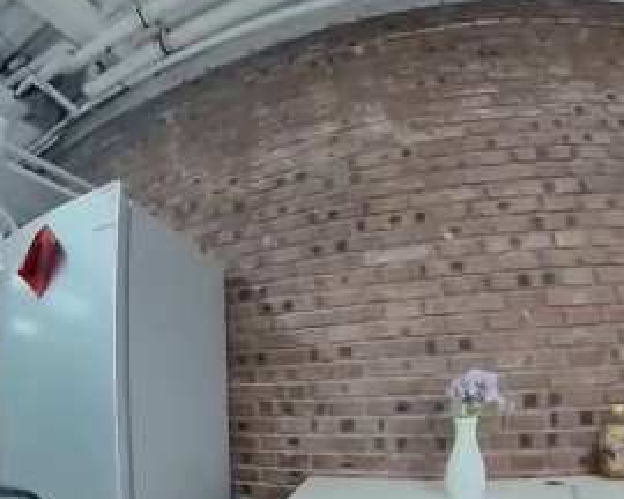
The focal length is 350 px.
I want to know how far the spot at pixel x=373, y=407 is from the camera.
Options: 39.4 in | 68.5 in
39.4 in
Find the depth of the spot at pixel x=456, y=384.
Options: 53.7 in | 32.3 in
32.3 in
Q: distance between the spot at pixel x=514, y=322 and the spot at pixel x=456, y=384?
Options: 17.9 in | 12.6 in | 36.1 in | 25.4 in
12.6 in
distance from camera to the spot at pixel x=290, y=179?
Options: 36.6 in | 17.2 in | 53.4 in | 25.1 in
53.4 in
